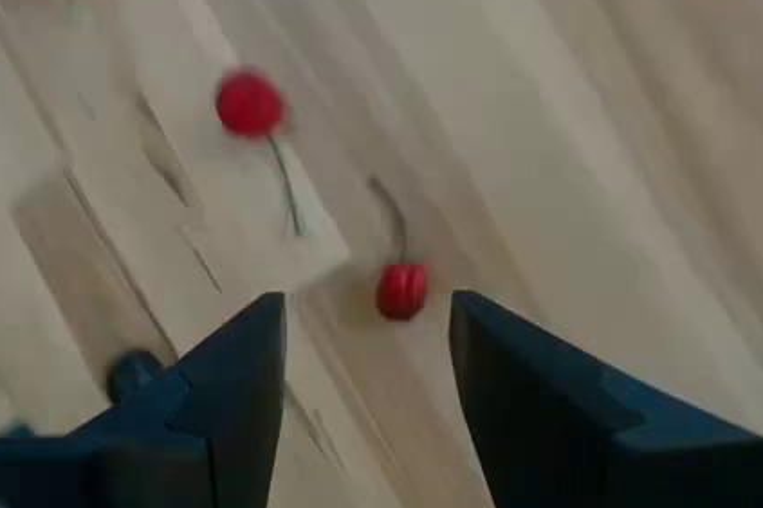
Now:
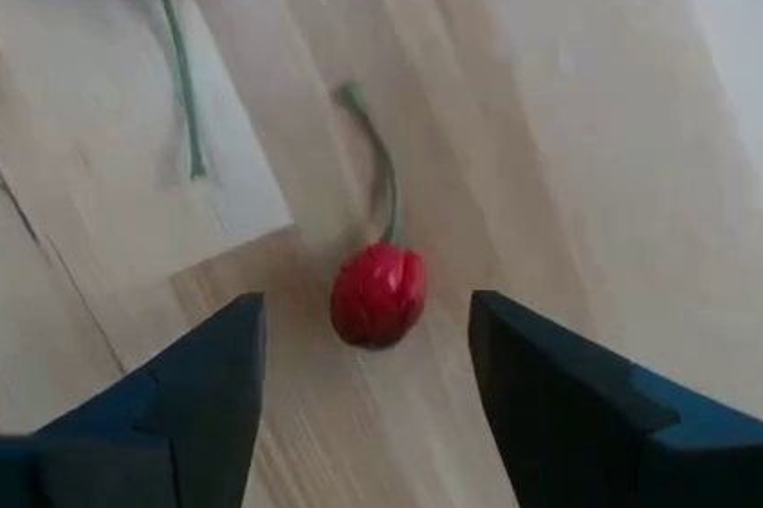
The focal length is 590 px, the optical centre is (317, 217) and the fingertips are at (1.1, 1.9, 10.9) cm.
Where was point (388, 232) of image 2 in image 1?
[403, 254]
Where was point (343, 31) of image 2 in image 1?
[369, 153]
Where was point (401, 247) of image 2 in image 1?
[410, 262]
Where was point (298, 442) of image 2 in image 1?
[367, 382]
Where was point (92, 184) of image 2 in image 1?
[242, 249]
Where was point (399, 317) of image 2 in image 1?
[415, 304]
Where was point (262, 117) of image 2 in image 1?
[330, 202]
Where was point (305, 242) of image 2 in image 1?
[359, 267]
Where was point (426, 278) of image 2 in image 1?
[428, 280]
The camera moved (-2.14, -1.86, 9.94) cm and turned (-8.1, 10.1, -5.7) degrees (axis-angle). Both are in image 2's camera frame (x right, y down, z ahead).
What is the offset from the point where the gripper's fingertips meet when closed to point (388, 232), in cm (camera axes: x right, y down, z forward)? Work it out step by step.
Match in image 1: (403, 254)
Lens distortion: small
Corrected for the turn = (403, 254) rotated by (8.1, -10.1, 5.7) degrees = (298, 174)
Disparity in x = 298 - 388 = -90 px
Pixels from centre = 298 - 317 = -19 px
Depth = (focal length · move right - pixels from centre · move ahead) / disparity = (590 · (-2.14) - (-19) · 9.94) / (-90) = (-1262.6 - (-188.86)) / (-90) = -1073.74 / (-90) = 11.9 cm
Right of the camera = (x - centre x) · depth / focal length = (388 - 317) · 11.9 / 590 = 1.4 cm
Down from the camera = (y - centre y) · depth / focal length = (232 - 217) · 11.9 / 590 = 0.3 cm
Offset = (right, down, depth) - fingertips = (1.4, 0.3, 11.9) - (1.1, 1.9, 10.9) = (0.3, -1.6, 1.0) cm
If I closed now, would that point be between the fingertips? maybe
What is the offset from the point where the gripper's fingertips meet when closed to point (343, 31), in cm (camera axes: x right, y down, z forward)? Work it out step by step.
Match in image 1: (369, 153)
Lens distortion: small
Corrected for the turn = (369, 153) rotated by (8.1, -10.1, 5.7) degrees = (275, 67)
Disparity in x = 275 - 343 = -68 px
Pixels from centre = 275 - 317 = -42 px
Depth = (focal length · move right - pixels from centre · move ahead) / disparity = (590 · (-2.14) - (-42) · 9.94) / (-68) = (-1262.6 - (-417.48)) / (-68) = -845.12 / (-68) = 12.4 cm
Right of the camera = (x - centre x) · depth / focal length = (343 - 317) · 12.4 / 590 = 0.5 cm
Down from the camera = (y - centre y) · depth / focal length = (31 - 217) · 12.4 / 590 = -3.9 cm
Offset = (right, down, depth) - fingertips = (0.5, -3.9, 12.4) - (1.1, 1.9, 10.9) = (-0.6, -5.8, 1.5) cm
If I closed now, would that point be between the fingertips? no
